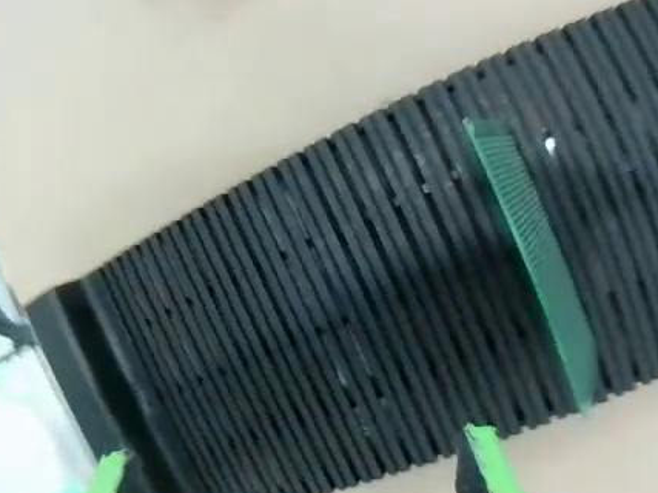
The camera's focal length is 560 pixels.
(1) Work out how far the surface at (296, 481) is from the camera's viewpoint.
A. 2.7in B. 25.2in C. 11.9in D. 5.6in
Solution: C
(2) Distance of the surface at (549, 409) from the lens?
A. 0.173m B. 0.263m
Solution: B
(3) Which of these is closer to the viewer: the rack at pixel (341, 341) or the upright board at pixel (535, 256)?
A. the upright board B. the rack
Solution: A
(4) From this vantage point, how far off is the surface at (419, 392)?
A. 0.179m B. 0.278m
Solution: B
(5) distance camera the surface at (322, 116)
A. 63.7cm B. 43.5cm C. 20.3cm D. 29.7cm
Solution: D
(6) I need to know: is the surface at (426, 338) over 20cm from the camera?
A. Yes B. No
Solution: A
